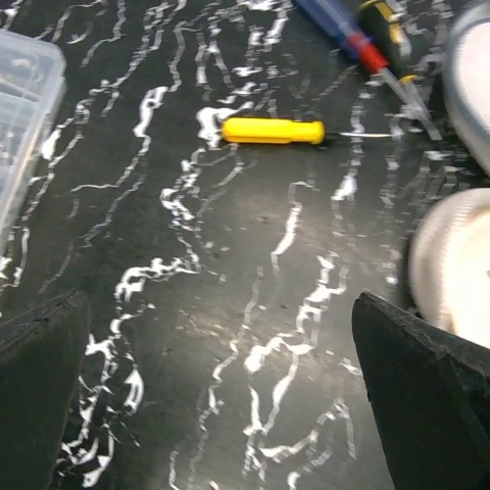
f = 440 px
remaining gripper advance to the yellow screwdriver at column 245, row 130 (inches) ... 8.6
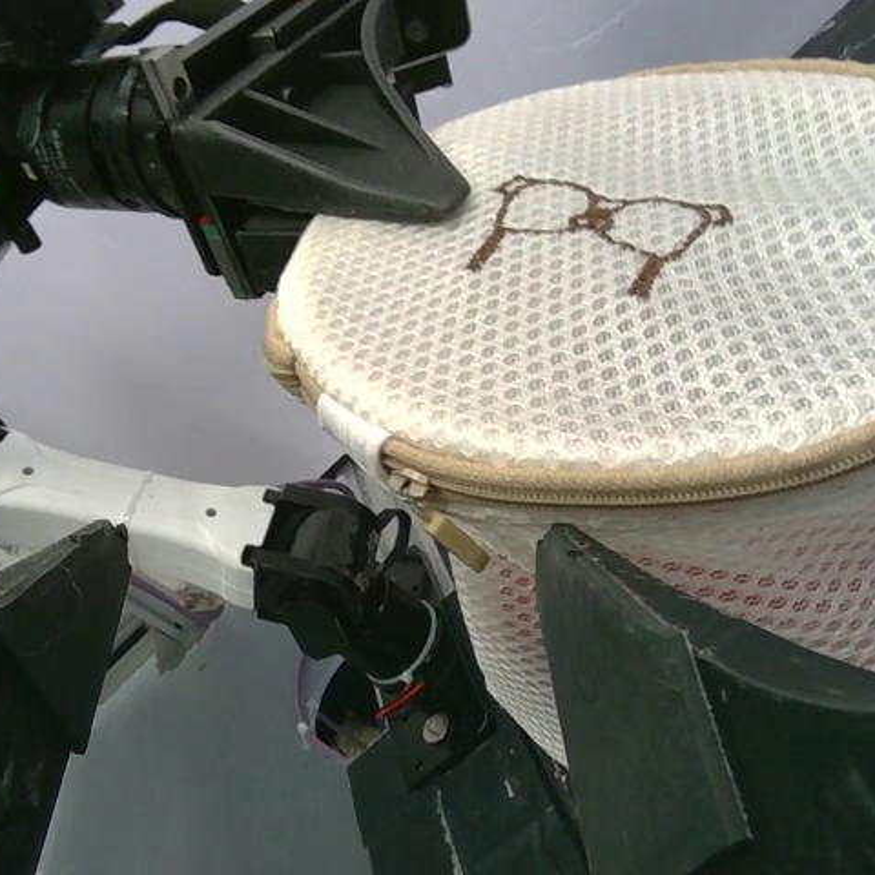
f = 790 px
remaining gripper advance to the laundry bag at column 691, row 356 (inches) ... 0.8
